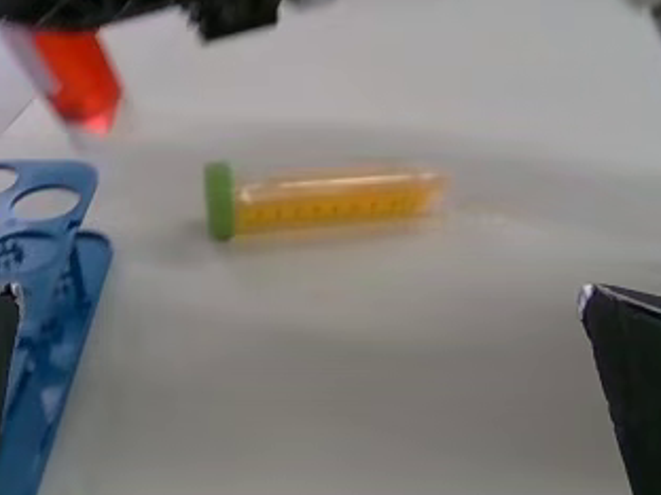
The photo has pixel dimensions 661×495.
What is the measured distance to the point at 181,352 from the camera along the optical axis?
0.330m

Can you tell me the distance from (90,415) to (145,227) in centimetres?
12.4

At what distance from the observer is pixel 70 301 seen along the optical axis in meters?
0.339

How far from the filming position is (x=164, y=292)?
1.184ft

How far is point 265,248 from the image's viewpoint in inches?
15.23

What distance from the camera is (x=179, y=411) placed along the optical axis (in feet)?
0.996

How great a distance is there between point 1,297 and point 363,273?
28.4cm

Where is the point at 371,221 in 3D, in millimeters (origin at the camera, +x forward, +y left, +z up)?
(405, -19, 13)

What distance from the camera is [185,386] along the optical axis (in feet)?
1.031

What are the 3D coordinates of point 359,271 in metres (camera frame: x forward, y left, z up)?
(0.373, -0.012, -0.011)

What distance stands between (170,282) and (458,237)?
0.133 m

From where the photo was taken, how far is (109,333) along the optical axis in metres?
0.341

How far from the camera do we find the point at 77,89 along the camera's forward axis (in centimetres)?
29.3

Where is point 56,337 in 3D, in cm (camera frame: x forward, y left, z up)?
(32.1, 10.8, -3.6)

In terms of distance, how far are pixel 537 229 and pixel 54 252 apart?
217mm

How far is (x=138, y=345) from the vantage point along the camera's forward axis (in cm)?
33.4

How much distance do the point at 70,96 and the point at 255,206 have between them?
12.0cm
